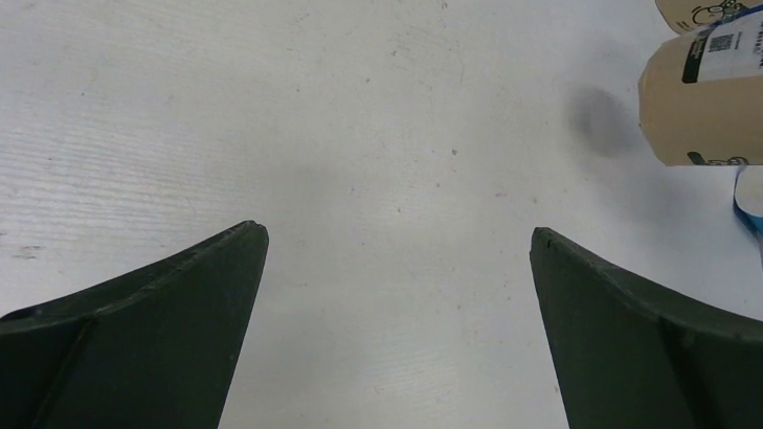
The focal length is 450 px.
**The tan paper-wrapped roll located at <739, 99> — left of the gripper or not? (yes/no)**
no

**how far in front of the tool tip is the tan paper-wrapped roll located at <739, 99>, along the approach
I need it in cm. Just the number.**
16.3

